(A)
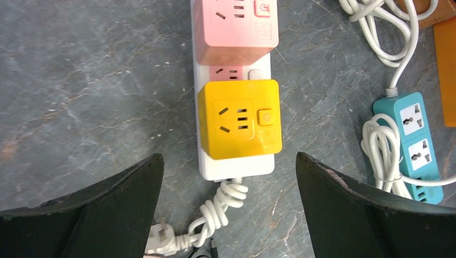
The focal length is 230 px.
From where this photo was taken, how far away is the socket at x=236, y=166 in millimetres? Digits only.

239

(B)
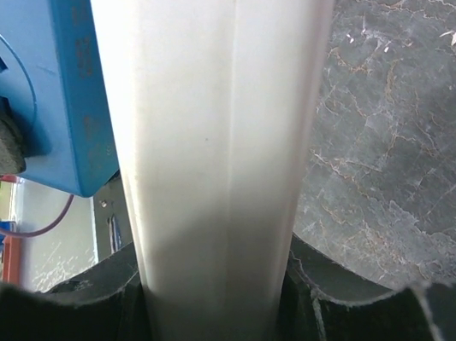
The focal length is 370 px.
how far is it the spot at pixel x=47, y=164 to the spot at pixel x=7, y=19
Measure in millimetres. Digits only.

34

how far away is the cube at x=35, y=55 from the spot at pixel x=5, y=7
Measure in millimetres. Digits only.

10

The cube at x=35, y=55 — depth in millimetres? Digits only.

73

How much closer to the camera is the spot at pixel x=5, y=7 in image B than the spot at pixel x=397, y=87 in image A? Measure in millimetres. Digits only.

257

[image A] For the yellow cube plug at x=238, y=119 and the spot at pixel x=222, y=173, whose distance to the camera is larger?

spot at pixel x=222, y=173

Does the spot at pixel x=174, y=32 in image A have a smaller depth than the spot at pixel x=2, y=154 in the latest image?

nope

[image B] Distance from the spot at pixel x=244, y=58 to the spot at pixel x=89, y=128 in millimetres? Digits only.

47

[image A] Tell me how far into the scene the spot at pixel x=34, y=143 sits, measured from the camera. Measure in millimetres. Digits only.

218

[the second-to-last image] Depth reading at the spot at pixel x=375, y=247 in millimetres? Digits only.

68

